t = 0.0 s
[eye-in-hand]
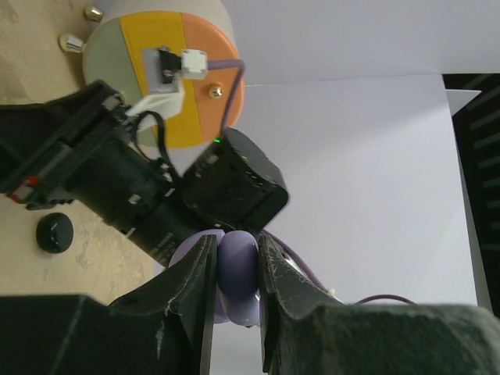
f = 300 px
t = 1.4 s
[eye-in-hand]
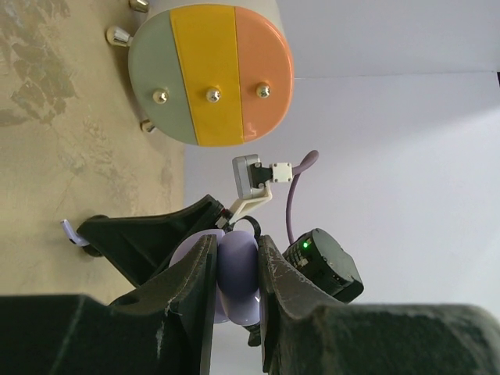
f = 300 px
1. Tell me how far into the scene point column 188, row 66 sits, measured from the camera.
Around 41.5 cm.
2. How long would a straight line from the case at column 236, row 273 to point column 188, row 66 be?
Around 35.8 cm.
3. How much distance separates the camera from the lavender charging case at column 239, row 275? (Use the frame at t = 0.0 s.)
Around 13.4 cm.
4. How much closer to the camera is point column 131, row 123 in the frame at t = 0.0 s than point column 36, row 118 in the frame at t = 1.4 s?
4.3 cm.
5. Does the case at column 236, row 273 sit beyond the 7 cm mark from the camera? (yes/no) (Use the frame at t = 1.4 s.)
Yes.
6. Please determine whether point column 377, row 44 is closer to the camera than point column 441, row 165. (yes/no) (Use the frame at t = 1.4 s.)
Yes.
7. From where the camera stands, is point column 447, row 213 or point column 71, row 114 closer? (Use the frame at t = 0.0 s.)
Point column 71, row 114.
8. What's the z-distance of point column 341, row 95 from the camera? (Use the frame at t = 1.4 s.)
Around 88.1 cm.
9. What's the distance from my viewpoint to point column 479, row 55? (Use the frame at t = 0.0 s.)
Around 87.7 cm.
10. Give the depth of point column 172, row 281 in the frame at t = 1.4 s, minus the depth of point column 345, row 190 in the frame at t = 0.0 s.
-81.0 cm.
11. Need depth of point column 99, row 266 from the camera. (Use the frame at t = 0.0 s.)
Around 48.7 cm.
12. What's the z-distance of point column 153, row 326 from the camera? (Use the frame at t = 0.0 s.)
Around 5.0 cm.
